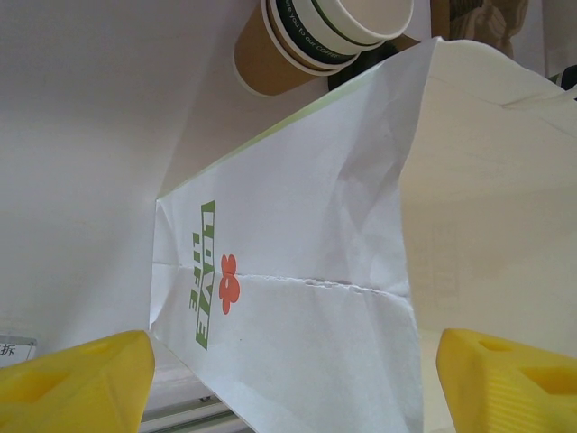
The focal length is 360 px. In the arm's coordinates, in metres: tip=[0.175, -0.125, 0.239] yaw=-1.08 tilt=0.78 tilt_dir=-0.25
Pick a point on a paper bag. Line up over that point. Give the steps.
Paper bag: pixel (281, 299)
Where the gripper would land: (295, 348)
Offset right in the picture ~ 0.011 m (measured in the arm's xy plane; from this camera angle, the point appears left of the landing spot)
Offset up in the picture ~ 0.009 m
Picture right, in the arm's axes = (cos(yaw), sin(yaw)) = (cos(-1.08), sin(-1.08)) = (0.471, -0.882)
Picture up, in the arm's axes = (-sin(yaw), cos(yaw)) = (0.882, 0.471)
Move = offset right * picture right + offset up * picture up = 0.011 * (0.471, -0.882) + 0.009 * (0.882, 0.471) = (0.013, -0.005) m
New position = tip + move = (0.175, -0.125) + (0.013, -0.005) = (0.188, -0.130) m
Distance to move = sqrt(0.013**2 + (-0.005)**2) = 0.014 m
Lined up already (within 0.02 m)? 0.014 < 0.02, so yes
